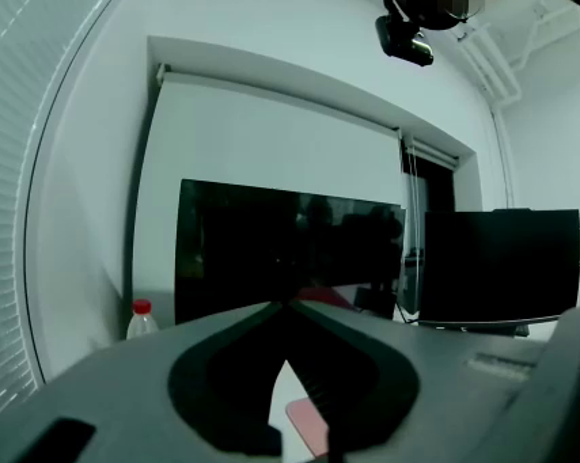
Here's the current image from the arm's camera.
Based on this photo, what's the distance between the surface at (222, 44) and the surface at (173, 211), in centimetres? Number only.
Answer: 63.6
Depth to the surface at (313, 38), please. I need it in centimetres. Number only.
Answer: 68.2
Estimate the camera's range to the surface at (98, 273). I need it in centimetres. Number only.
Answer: 45.0
